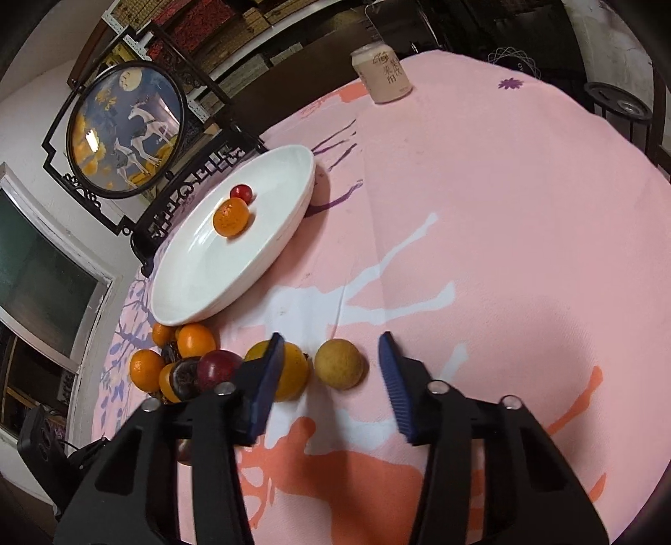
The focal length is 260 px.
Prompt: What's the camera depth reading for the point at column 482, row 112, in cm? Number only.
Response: 18.0

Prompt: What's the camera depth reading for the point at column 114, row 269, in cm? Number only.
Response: 104.4

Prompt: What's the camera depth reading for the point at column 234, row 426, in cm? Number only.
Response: 6.4

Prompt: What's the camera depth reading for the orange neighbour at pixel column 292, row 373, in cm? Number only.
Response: 12.6

